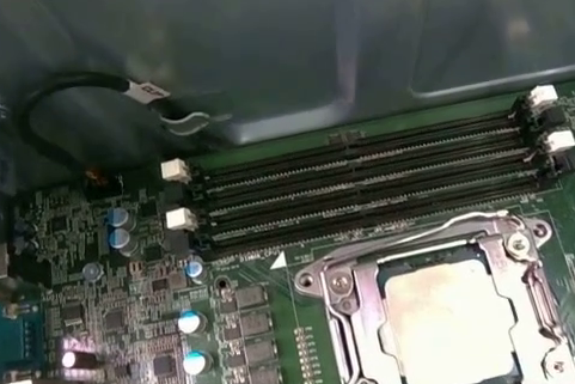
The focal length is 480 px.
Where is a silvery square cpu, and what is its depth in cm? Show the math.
Position in the image: (446, 320)
Endpoints: (382, 339), (513, 312)
Size in the image = √((513 − 382)² + (339 − 312)²) = 134 px
True size ≈ 4.9 cm
Distance = focal length × true size / size in the image = 480 × 4.9 / 134 = 17.6 cm
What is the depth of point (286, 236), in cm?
18.8
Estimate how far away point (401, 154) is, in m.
0.20
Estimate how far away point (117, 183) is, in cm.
19.6
